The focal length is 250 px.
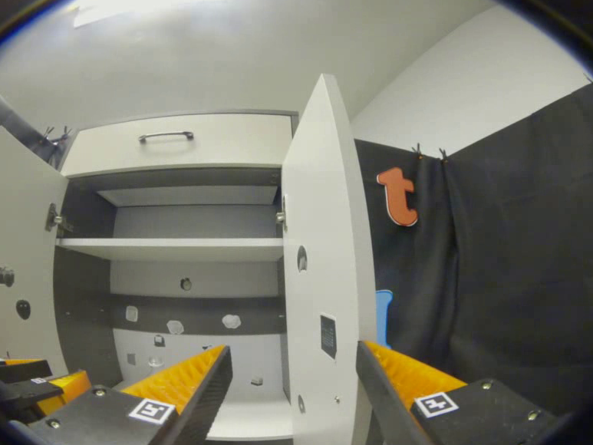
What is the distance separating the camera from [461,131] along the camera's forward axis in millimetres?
965

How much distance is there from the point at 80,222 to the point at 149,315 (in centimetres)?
35.2

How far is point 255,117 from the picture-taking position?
515mm

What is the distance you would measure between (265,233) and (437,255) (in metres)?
0.614

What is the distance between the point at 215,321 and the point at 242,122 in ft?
1.928

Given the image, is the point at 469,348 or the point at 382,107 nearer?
the point at 469,348

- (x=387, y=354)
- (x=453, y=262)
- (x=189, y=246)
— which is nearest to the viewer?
(x=387, y=354)

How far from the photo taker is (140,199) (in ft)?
1.861

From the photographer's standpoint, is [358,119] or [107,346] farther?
[358,119]

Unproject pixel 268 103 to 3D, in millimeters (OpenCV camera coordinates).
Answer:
(-229, -1148, 1845)

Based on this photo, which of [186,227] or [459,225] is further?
[459,225]

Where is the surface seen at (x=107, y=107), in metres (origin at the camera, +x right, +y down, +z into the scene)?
(-1.603, -1.187, 1.416)

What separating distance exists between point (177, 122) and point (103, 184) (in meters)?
0.231

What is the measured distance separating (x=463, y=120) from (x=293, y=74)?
1230 mm

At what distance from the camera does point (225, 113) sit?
503 mm

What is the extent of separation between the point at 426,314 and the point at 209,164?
2.704ft

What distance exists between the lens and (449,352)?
0.672 meters

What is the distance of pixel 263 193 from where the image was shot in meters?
0.590

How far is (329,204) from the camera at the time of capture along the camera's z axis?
210 millimetres

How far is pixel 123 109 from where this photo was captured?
4.975ft

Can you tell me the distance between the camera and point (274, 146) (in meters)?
0.478

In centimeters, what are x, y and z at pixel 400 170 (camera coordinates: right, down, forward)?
(42.9, -25.0, 93.3)

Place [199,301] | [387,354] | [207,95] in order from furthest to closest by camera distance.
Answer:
[207,95] > [199,301] > [387,354]
